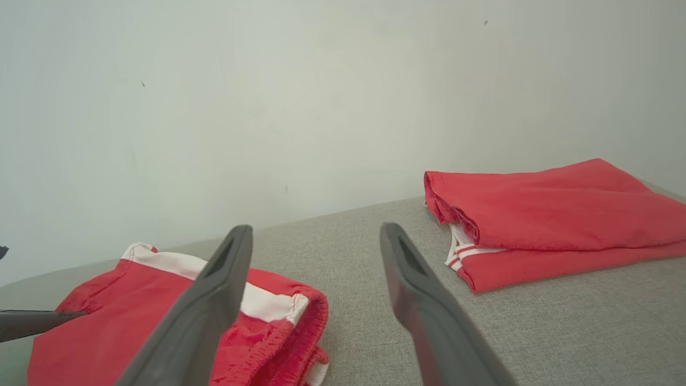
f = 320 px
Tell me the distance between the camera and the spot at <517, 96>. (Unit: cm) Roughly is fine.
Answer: Depth: 58 cm.
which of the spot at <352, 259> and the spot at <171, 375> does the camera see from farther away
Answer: The spot at <352, 259> is further.
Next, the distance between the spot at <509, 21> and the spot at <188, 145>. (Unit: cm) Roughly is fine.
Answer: Close to 59 cm.
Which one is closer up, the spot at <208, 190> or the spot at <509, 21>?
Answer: Closer: the spot at <509, 21>
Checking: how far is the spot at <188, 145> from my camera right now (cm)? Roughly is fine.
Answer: Around 60 cm.
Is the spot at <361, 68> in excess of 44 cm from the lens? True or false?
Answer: true
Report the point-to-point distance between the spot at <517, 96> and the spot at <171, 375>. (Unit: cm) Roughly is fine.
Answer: My estimate is 65 cm.
